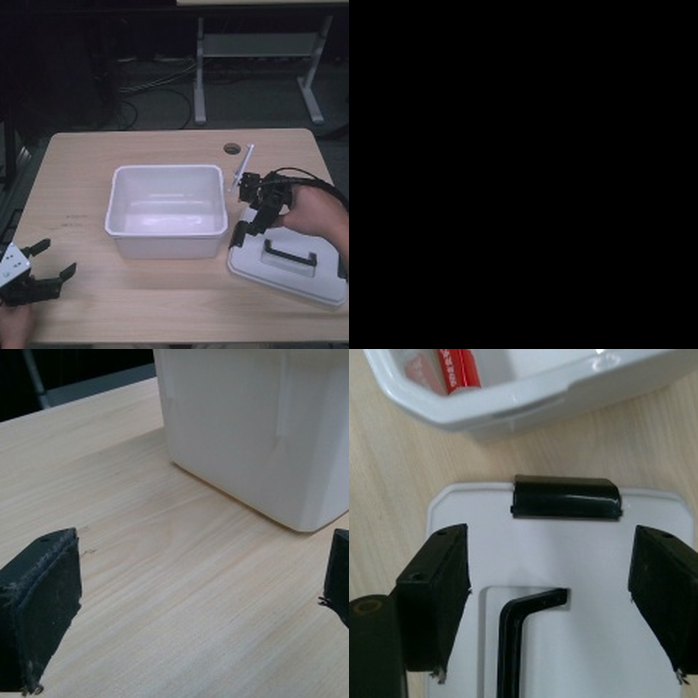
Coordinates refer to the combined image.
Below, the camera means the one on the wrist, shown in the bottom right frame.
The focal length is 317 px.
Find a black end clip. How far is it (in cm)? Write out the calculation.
Pixel: (567, 499)
Edge pixels: (514, 496), (620, 500)
Apparent size = √((620 - 514)² + (500 - 496)²) = 106 px
Real size ≈ 6.7 cm
Depth = focal length · real size / apparent size = 317 · 6.7 / 106 = 20.0 cm
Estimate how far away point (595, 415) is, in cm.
22.1
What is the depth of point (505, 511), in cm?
19.6
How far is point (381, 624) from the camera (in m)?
0.06
